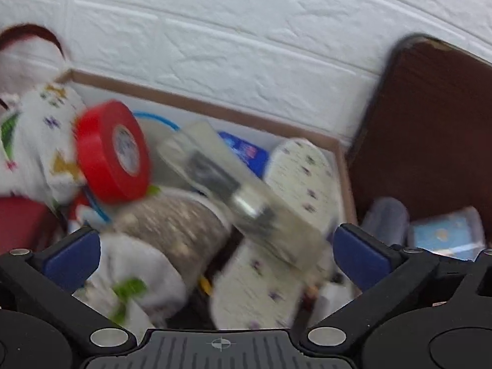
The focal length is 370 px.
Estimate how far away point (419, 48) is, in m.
0.291
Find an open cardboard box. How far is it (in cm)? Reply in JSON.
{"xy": [339, 164], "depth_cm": 34.5}
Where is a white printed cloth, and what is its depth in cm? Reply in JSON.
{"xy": [40, 142], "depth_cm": 22.8}
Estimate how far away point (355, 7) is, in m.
0.297
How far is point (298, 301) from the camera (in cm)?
23.4
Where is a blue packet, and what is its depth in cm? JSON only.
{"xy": [246, 152], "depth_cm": 30.9}
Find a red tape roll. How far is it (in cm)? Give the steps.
Pixel: (114, 152)
Edge pixels: (95, 105), (128, 202)
Apparent size = sqrt((128 - 95)**2 + (202 - 105)**2) = 102 px
Actual size ~ 6.9 cm
Distance = focal length * actual size / apparent size = 370 * 6.9 / 102 = 25.0 cm
